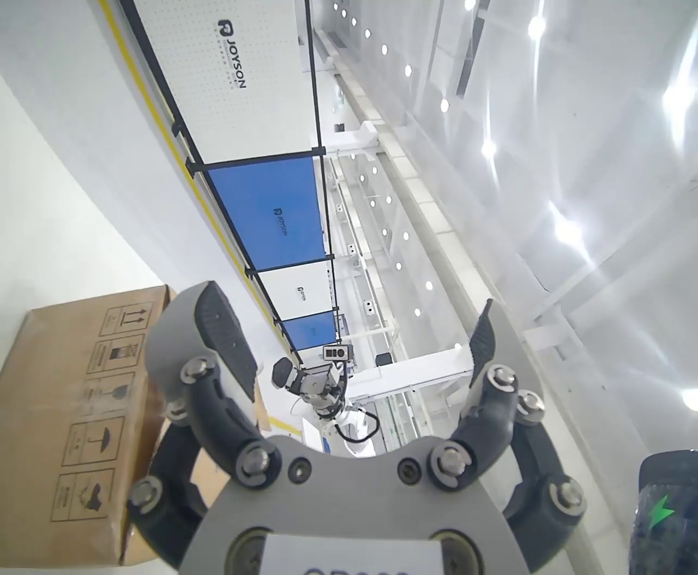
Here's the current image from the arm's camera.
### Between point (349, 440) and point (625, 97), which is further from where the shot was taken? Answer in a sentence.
Looking at point (625, 97) and point (349, 440), the one further back is point (625, 97).

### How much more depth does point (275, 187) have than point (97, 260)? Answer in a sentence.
Point (275, 187) is more remote from the camera than point (97, 260) by 2.20 meters.

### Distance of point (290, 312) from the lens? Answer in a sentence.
Point (290, 312) appears at a camera distance of 4.56 meters.

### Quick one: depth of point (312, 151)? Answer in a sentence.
The depth of point (312, 151) is 2.37 meters.

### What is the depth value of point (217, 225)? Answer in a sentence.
From where the picture was taken, point (217, 225) is about 2.70 meters away.

